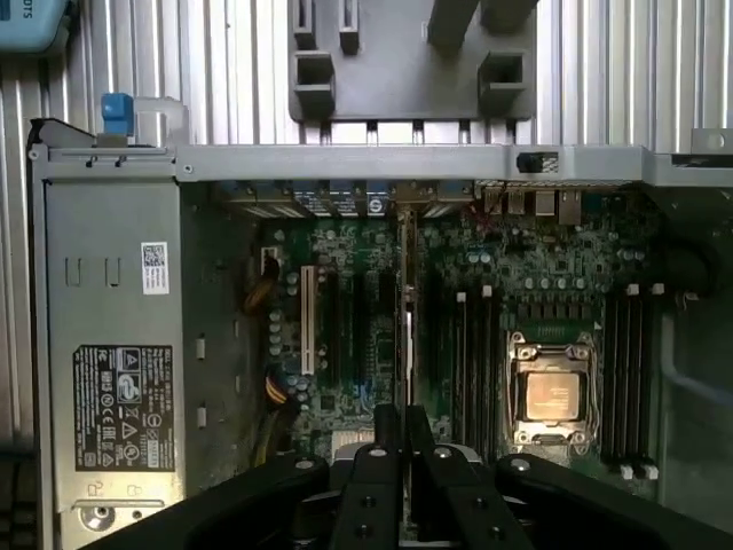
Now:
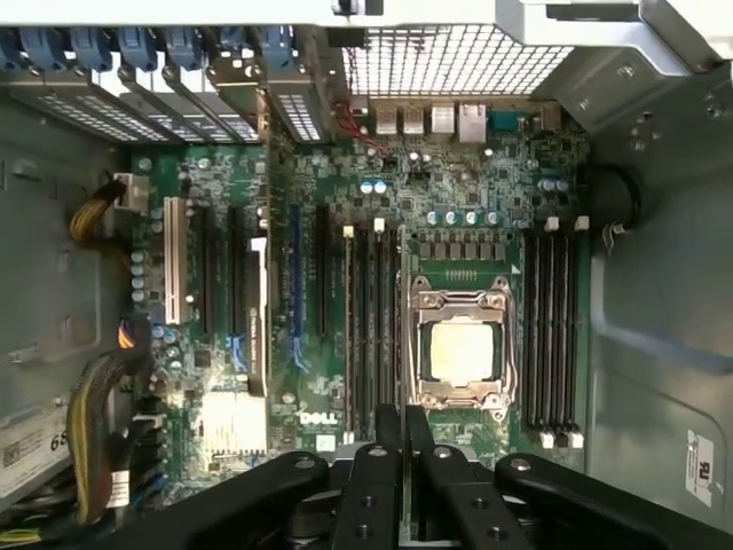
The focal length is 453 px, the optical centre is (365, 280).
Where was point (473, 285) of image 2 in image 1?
[561, 339]
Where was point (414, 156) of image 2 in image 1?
[515, 231]
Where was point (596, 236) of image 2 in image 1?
[667, 298]
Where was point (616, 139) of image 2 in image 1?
[694, 225]
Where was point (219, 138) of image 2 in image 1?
[348, 215]
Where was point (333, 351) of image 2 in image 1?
[441, 395]
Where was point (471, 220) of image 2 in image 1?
[561, 285]
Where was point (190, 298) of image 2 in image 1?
[323, 352]
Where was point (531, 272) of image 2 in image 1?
[611, 328]
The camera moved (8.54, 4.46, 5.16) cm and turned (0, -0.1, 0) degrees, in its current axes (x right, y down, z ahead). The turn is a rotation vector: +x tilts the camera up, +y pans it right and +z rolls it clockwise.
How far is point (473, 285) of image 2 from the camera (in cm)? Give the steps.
Match in image 1: (561, 339)
Lens distortion: small
Corrected for the turn = (561, 339) rotated by (0, 0.1, 0) degrees = (562, 339)
Disparity in x = 562 − 473 = 89 px
Pixels from centre = 562 − 365 = 197 px
Depth = (focal length × move right − pixels from centre × move ahead) / disparity = (453 × 8.54 − 197 × 5.16) / 89 = (3868.62 − 1016.52) / 89 = 2852.1 / 89 = 32.0 cm
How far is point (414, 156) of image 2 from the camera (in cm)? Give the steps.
Match in image 1: (515, 231)
Lens distortion: small
Corrected for the turn = (515, 231) rotated by (0, 0.1, 0) degrees = (516, 231)
Disparity in x = 516 − 414 = 102 px
Pixels from centre = 516 − 365 = 151 px
Depth = (focal length × move right − pixels from centre × move ahead) / disparity = (453 × 8.54 − 151 × 5.16) / 102 = (3868.62 − 779.16) / 102 = 3089.46 / 102 = 30.3 cm
